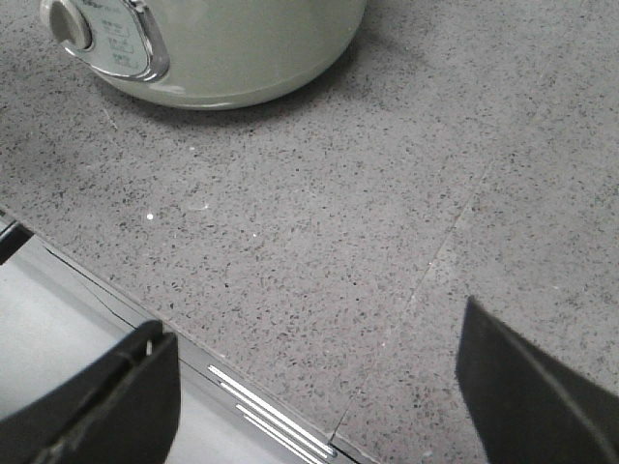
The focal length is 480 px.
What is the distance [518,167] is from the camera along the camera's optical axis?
0.351 meters

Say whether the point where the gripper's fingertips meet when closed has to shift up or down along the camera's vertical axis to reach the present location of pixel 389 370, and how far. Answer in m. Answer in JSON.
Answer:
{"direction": "down", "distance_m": 0.055}

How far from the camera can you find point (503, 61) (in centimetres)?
41.0

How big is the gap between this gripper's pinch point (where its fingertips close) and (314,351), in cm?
17.1

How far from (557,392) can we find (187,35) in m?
0.284

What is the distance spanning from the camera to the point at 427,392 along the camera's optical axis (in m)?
0.270

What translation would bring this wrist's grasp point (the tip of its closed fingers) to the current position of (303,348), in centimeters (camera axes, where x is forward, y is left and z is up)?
(16.6, 0.5, -4.4)

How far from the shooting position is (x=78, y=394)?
81 mm

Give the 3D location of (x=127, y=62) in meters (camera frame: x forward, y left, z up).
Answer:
(0.308, 0.115, 0.102)

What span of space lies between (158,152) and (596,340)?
31.6cm

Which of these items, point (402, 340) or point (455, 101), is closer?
point (402, 340)

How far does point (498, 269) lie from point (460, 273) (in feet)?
0.082

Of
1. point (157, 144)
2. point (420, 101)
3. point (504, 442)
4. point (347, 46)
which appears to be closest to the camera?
point (504, 442)

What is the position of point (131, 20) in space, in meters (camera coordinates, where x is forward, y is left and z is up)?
(0.279, 0.102, 0.116)

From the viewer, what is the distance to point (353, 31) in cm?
37.5

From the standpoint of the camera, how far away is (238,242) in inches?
12.54

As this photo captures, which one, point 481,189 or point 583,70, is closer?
point 481,189

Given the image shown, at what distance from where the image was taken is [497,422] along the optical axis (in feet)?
0.314

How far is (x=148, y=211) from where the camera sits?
0.330 m

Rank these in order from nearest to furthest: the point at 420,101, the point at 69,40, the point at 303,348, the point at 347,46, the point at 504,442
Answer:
1. the point at 504,442
2. the point at 303,348
3. the point at 69,40
4. the point at 420,101
5. the point at 347,46

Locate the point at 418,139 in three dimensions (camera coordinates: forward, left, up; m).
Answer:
(0.365, -0.086, 0.062)

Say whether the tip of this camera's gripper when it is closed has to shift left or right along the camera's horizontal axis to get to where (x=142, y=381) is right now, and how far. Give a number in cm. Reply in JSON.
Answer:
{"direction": "left", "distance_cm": 3.5}

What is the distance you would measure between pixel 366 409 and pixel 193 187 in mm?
188

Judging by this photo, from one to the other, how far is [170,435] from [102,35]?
10.48 inches

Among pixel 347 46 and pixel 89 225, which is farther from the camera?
pixel 347 46

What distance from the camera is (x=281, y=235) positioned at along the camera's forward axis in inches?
12.65

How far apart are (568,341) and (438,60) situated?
247mm
